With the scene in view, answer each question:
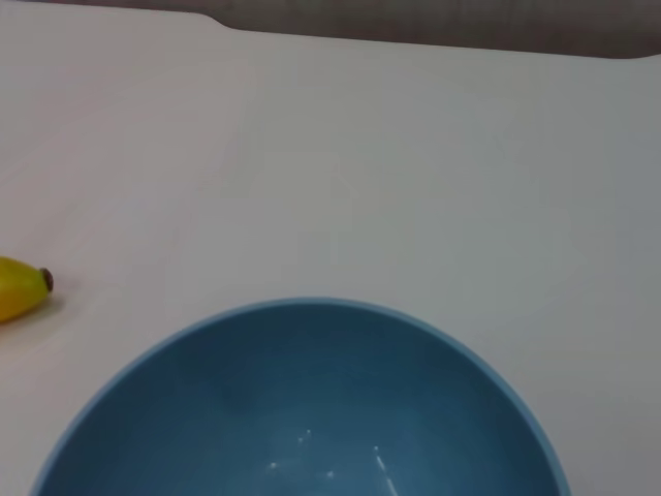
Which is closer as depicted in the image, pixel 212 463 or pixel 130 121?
pixel 212 463

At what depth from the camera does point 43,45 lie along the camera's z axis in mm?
565

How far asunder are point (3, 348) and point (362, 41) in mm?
348

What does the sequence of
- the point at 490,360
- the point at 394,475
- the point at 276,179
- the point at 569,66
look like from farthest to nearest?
1. the point at 569,66
2. the point at 276,179
3. the point at 490,360
4. the point at 394,475

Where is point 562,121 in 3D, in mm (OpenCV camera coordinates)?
(146, -83, 408)

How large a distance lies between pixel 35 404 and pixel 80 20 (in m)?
0.431

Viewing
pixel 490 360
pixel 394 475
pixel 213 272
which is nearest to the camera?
pixel 394 475

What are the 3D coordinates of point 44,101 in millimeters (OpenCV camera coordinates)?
(-228, -115, 492)

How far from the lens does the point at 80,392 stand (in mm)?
295

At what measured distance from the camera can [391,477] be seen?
244 mm

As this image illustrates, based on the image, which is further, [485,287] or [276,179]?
[276,179]

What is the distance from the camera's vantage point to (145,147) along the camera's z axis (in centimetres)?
43.5

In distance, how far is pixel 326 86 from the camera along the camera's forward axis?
468 millimetres

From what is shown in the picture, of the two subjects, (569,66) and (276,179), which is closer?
(276,179)

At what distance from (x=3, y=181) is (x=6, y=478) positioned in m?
0.226

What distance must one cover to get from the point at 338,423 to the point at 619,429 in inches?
4.49

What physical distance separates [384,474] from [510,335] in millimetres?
93

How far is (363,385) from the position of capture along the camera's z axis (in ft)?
0.816

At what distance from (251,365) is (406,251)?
0.414 ft

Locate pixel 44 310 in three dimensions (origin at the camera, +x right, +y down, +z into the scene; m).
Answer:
(-0.155, 0.032, 0.334)

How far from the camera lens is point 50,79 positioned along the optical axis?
51.8 cm

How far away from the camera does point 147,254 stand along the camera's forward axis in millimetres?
357

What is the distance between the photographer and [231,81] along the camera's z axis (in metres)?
0.488
